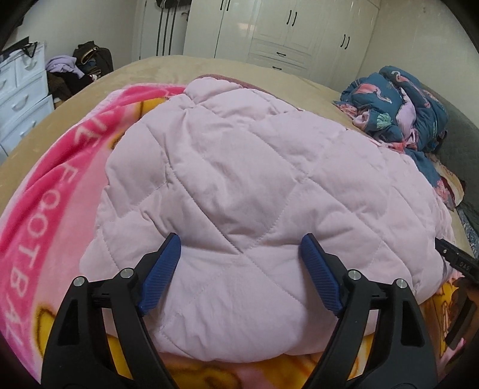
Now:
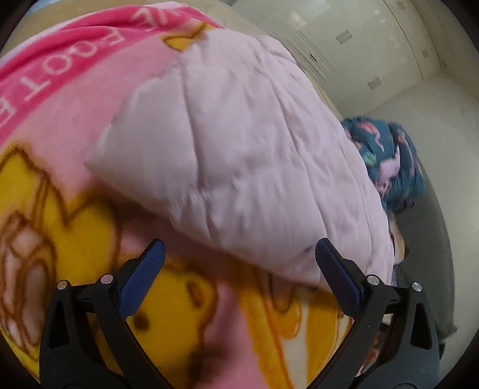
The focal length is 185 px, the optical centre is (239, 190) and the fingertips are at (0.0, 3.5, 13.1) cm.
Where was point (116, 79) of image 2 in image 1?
[84, 220]
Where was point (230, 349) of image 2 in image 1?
out of view
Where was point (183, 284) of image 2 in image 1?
[202, 380]
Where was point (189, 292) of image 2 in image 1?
[209, 385]
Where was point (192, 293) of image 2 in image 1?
[212, 385]
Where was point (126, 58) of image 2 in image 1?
[86, 191]
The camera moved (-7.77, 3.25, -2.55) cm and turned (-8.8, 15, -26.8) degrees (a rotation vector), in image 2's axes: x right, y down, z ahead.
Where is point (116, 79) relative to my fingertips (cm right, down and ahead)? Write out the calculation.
In image 1: (84, 220)
Lens distortion: too large to triangulate
Estimated depth ≈ 12.4 cm
Right of the camera ≈ -11.8 cm
Down from the camera ≈ -10.7 cm
Offset = (right, down, depth) - fingertips = (-11.8, -10.7, 12.4) - (0.0, 3.5, 13.1) = (-11.8, -14.2, -0.7) cm
Between the fingers? no
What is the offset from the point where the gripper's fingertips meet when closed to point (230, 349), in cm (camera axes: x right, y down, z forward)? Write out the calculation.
In image 1: out of view, so can't triangulate
Estimated depth ≈ 11.1 cm
Right of the camera ≈ -0.7 cm
Down from the camera ≈ 13.2 cm
Offset = (right, down, depth) - fingertips = (-0.7, 13.2, 11.1) - (0.0, 3.5, 13.1) = (-0.7, 9.7, -2.0) cm
Between the fingers? no
